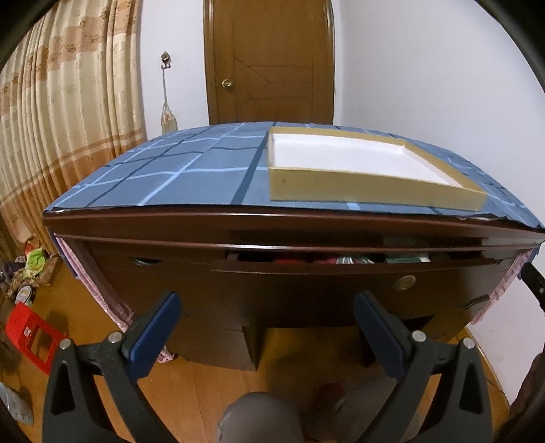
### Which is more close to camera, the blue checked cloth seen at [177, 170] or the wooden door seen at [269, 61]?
the blue checked cloth

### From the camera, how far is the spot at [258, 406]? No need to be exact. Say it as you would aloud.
twenty-five centimetres

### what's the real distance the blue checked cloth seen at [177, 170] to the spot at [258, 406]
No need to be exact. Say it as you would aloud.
thirty-eight centimetres

